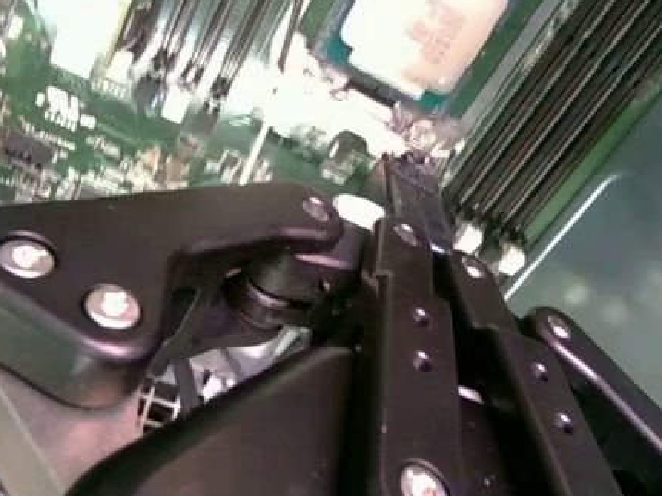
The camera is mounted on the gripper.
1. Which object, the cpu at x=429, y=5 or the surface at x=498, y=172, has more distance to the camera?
surface at x=498, y=172
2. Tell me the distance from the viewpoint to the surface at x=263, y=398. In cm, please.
7.5
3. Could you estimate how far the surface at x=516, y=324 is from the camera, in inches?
4.7
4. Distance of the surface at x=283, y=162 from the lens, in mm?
227
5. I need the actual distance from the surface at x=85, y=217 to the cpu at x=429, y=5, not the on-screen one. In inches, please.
5.6
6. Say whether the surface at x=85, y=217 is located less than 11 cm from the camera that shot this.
yes
